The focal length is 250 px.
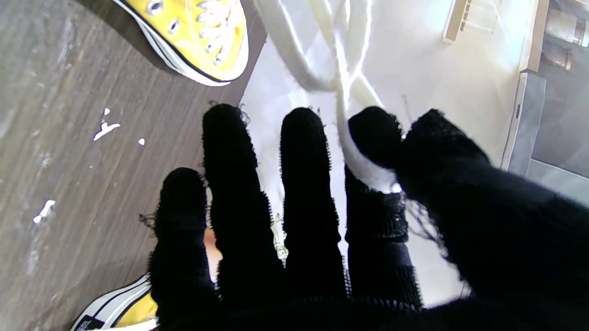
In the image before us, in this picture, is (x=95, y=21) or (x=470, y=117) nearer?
(x=95, y=21)

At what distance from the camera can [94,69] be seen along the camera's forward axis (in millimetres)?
142

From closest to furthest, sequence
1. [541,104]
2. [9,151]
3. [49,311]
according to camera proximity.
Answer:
1. [9,151]
2. [49,311]
3. [541,104]

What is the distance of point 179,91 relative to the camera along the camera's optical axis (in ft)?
0.83

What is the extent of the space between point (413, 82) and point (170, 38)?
52.4 centimetres

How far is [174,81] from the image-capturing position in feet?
0.78

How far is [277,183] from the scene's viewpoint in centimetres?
49.8

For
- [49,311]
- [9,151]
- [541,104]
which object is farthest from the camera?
[541,104]

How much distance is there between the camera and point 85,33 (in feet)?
0.42

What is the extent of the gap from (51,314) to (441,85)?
26.58 inches

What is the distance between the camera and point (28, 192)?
0.13m

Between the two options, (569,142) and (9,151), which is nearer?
(9,151)

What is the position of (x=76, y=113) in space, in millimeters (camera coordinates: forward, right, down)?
(141, -123, -32)

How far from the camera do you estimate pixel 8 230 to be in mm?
124

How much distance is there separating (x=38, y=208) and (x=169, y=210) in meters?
0.10

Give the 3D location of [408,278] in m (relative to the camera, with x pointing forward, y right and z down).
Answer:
(0.094, 0.044, 0.041)

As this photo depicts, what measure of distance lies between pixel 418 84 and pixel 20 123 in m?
0.60

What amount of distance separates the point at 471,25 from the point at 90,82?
697 mm

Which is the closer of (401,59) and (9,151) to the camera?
(9,151)

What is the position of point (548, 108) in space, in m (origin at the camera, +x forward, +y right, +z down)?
(0.510, 0.531, -0.127)

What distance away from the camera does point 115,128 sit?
18.1cm

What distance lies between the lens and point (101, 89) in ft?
0.50

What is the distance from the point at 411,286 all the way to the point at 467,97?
583 millimetres
